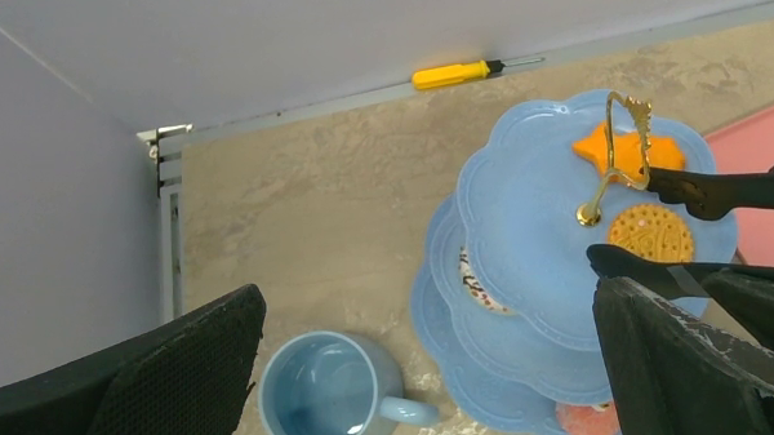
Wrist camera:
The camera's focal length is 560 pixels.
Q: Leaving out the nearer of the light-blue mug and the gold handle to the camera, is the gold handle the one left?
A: No
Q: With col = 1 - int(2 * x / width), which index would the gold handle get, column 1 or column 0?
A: Column 0
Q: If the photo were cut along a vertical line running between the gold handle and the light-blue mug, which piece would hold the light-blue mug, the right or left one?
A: Left
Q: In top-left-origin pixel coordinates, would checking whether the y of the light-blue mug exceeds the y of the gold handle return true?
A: Yes
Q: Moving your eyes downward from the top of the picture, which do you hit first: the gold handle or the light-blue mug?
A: The gold handle
